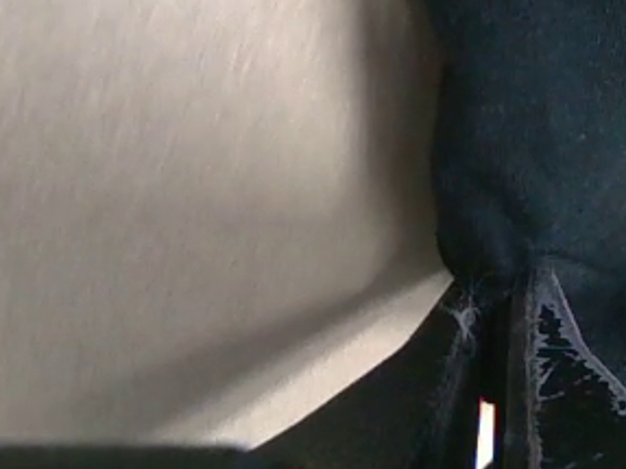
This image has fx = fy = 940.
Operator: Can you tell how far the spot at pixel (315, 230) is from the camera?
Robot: 13.2 centimetres
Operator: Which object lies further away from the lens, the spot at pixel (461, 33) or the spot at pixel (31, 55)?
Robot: the spot at pixel (461, 33)
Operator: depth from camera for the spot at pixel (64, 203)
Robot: 10.7 centimetres
